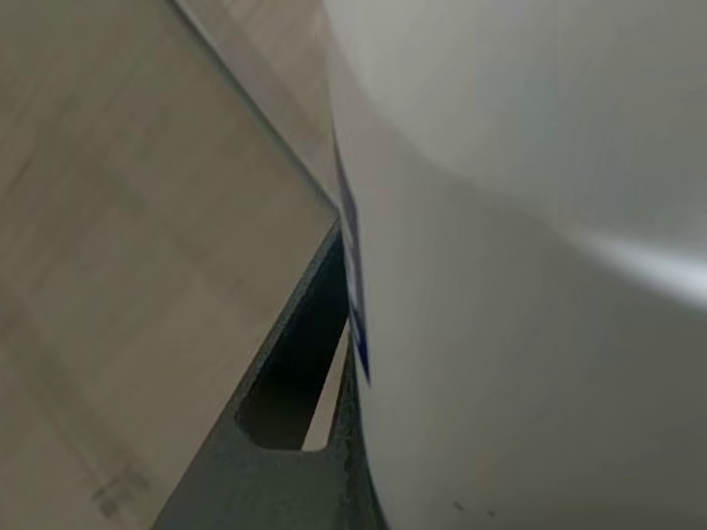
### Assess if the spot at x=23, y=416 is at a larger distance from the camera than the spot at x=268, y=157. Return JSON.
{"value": true}

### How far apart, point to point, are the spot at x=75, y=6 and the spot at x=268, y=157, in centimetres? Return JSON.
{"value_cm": 20.5}

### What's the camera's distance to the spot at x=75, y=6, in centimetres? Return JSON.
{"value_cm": 71.5}

